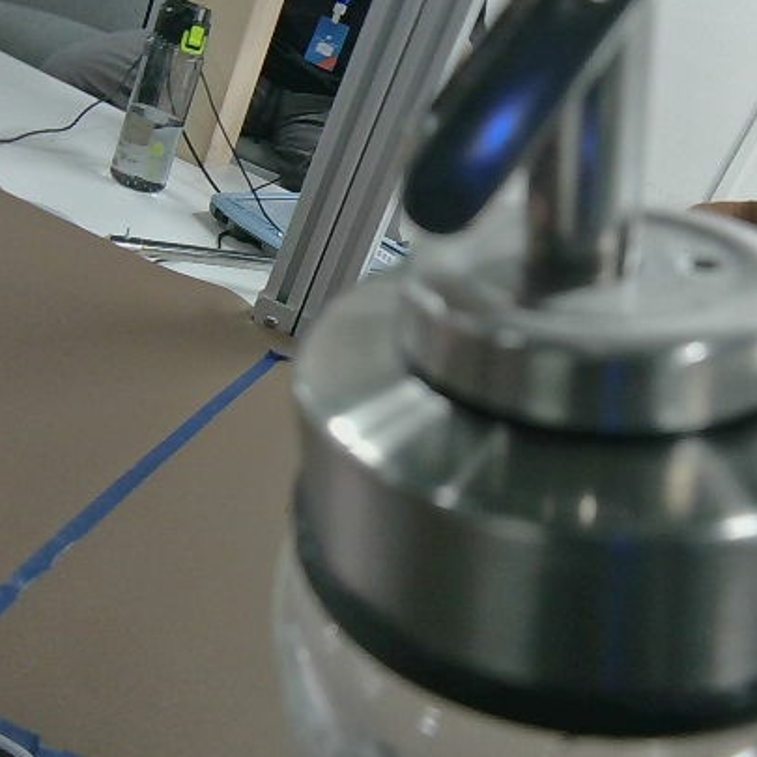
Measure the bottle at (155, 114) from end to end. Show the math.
Physical size ≈ 23.6 cm
Edges: (134, 187), (189, 2)
Size in the image = √((189 − 134)² + (187 − 2)²) = 193 px
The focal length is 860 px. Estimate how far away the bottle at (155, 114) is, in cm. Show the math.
Distance from the camera = focal length × physical size ÷ size in the image = 860 × 23.6 ÷ 193 = 105.2 cm
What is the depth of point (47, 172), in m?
1.019
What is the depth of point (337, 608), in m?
0.208
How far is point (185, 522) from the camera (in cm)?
42.6
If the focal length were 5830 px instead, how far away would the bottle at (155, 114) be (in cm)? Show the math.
Distance from the camera = focal length × physical size ÷ size in the image = 5830 × 23.6 ÷ 193 = 712.9 cm
